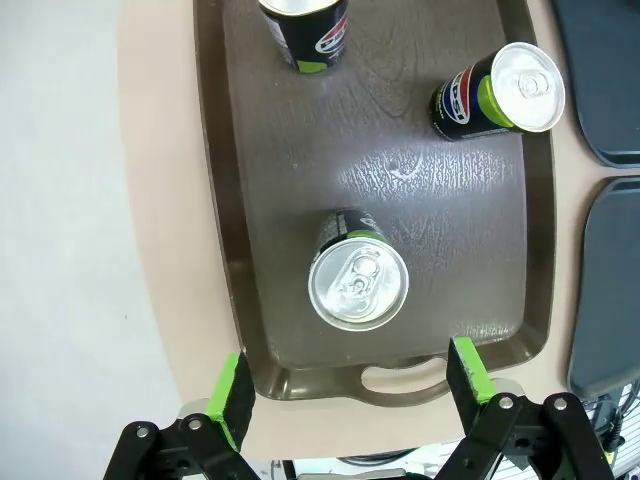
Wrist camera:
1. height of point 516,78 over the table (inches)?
Its height is 4.6 inches.
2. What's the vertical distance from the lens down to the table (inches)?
It's 11.8 inches up.
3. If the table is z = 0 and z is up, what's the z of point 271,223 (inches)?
Its height is 0.0 inches.
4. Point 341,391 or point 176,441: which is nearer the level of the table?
Point 341,391 is lower.
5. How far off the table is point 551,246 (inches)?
It's 0.7 inches up.
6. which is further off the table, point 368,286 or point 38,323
Point 368,286 is higher.
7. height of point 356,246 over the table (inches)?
It's 4.9 inches up.
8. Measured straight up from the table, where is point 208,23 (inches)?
Its height is 0.6 inches.
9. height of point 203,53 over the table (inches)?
Its height is 0.8 inches.
